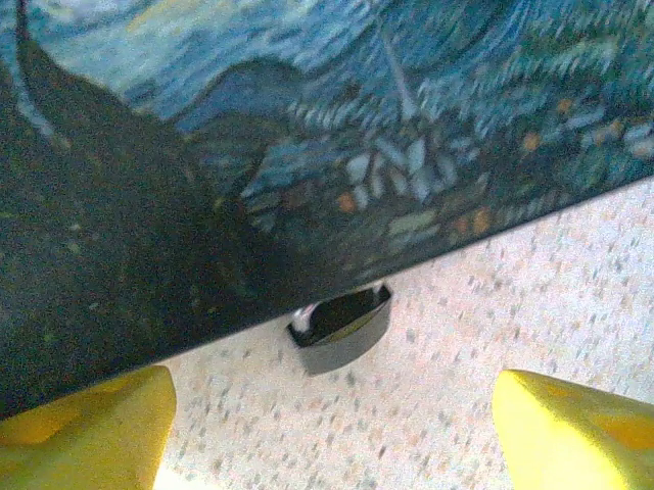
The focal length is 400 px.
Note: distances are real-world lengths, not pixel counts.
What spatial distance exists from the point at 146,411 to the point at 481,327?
119mm

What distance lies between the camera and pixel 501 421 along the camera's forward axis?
90mm

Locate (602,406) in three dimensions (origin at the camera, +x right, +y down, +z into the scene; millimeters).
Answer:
(50, 29, 71)

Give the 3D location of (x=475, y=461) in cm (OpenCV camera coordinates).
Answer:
(5.7, 8.3, 15.0)

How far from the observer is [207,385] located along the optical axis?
5.04 inches

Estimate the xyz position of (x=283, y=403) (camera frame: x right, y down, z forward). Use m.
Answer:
(-0.015, 0.054, 0.134)

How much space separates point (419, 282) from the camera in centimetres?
14.5

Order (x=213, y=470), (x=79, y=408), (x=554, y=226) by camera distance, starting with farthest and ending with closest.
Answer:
(x=554, y=226) > (x=213, y=470) > (x=79, y=408)

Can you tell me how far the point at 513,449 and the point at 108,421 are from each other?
0.081 metres

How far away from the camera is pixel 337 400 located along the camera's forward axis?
13.8 centimetres

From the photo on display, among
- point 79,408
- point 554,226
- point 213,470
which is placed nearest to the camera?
point 79,408

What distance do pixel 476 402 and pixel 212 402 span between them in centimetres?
9.7

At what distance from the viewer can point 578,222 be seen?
0.531 feet

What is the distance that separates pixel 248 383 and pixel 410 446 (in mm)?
64

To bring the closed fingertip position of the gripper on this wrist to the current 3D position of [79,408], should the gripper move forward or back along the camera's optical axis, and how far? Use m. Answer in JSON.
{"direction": "back", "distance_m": 0.022}

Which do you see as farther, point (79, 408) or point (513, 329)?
point (513, 329)

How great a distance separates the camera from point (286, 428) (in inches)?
5.26

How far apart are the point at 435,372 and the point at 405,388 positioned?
1.3 centimetres

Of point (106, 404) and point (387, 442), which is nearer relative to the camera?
point (106, 404)

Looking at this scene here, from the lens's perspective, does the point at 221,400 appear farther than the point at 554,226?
No

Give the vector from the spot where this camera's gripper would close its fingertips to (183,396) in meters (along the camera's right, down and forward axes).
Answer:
(-0.047, 0.014, 0.033)

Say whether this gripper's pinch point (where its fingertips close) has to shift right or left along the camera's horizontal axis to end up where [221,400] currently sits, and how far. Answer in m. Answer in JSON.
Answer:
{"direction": "left", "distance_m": 0.036}

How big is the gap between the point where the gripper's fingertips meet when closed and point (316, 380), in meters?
0.045

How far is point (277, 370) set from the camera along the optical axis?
13.3 centimetres

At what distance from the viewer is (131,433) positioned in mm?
76

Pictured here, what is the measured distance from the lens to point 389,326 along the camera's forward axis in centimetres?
14.2

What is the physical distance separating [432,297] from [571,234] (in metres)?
0.067
